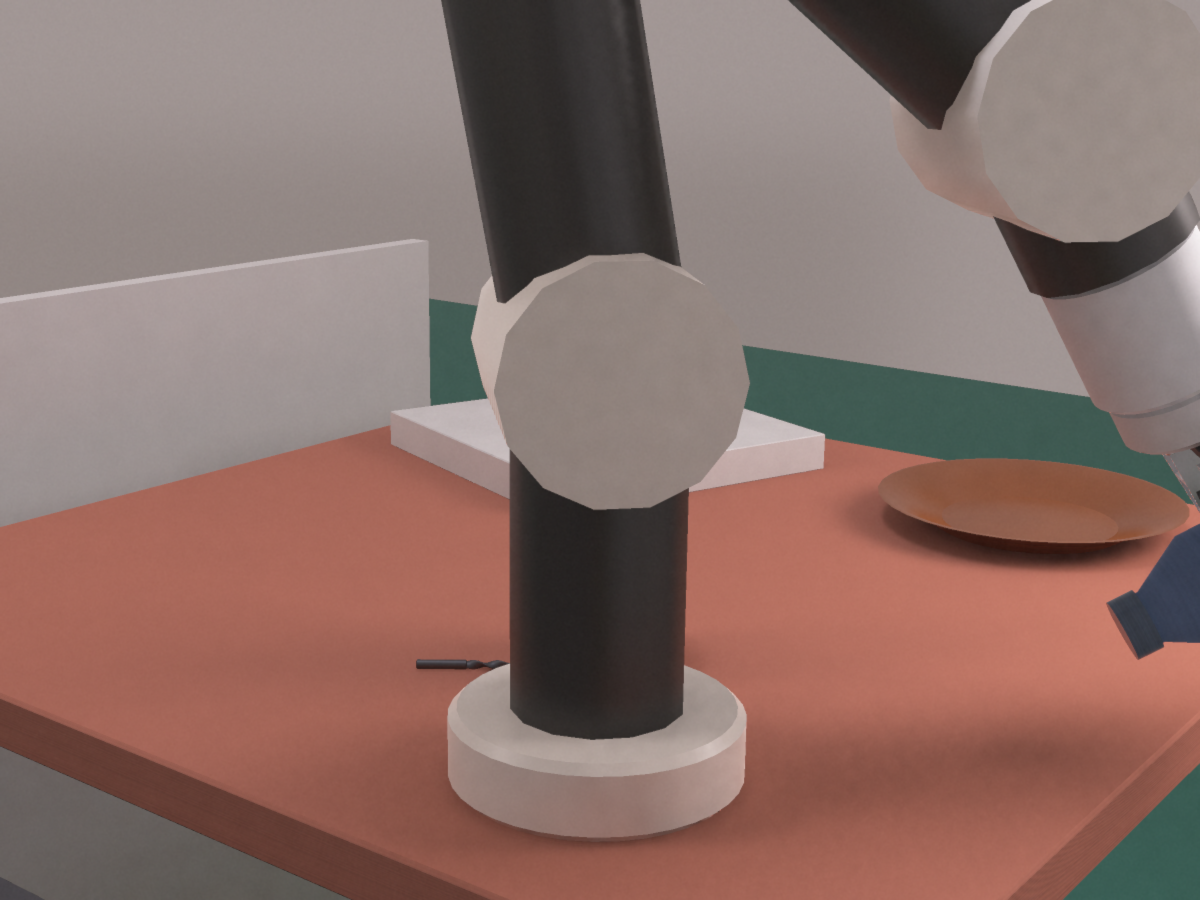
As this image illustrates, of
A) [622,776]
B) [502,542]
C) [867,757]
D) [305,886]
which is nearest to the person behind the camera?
[622,776]

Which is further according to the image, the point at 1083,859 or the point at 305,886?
the point at 305,886

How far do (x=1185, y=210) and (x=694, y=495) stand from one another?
1.787ft

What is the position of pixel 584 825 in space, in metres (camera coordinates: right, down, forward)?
(-0.006, 0.154, 0.708)

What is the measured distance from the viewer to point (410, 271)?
63.07 inches

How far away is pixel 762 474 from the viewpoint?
1.258m

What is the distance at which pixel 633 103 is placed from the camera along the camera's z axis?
67.4 cm

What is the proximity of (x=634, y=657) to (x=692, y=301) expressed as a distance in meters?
0.154

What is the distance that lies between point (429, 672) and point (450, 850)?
19.4 cm

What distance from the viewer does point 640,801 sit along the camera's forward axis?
2.323ft

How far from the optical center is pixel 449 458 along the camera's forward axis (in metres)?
1.265

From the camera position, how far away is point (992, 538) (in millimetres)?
1077

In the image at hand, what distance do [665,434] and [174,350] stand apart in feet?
2.645

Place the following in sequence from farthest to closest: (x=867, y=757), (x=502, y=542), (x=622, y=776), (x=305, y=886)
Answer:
(x=305, y=886)
(x=502, y=542)
(x=867, y=757)
(x=622, y=776)

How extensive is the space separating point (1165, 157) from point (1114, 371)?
0.326 feet

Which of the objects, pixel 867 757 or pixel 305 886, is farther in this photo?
pixel 305 886

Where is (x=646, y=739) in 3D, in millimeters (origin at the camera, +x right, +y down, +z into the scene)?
(20, 122, 729)

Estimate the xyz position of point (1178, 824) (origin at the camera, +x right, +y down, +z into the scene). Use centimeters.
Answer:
(87.8, 56.8, 262.8)

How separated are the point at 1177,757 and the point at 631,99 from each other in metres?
0.419

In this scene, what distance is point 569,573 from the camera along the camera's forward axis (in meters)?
0.712

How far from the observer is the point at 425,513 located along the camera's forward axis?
116.6cm

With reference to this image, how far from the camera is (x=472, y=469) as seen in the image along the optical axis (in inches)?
48.75

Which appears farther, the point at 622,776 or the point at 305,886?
the point at 305,886
